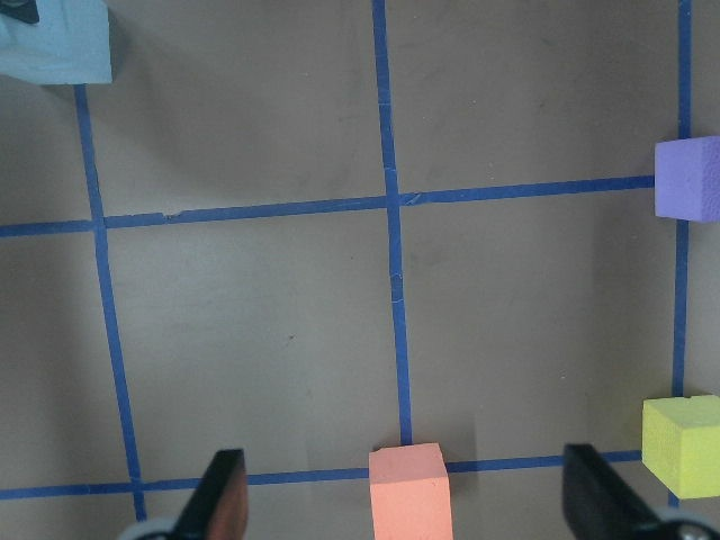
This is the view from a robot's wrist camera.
<question>wrist view, fingers at the resting block at (408, 475), up or down?</question>
<answer>Down</answer>
<question>How far must the arm move sideways so the gripper is aligned with the resting block at (408, 475)?</question>
<answer>Right 0.9 inches</answer>
<question>At what distance from the camera does the resting block at (408, 475) appear?</question>
<answer>~16.3 inches</answer>
